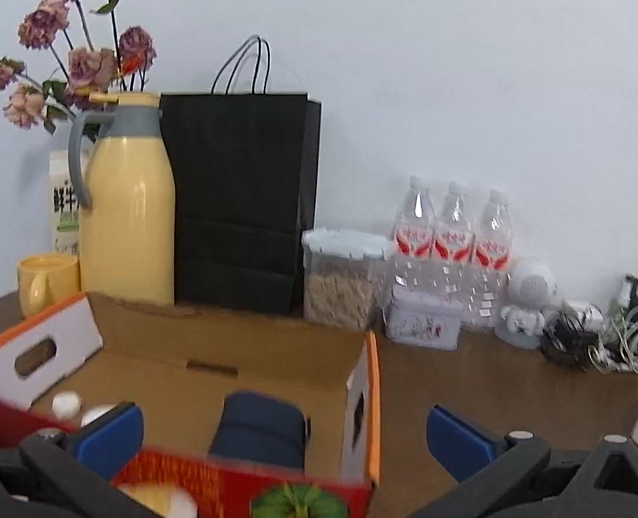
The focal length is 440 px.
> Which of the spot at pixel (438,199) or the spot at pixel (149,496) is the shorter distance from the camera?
The spot at pixel (149,496)
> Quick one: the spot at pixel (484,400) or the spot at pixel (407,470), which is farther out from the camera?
The spot at pixel (484,400)
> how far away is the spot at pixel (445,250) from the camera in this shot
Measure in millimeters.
648 mm
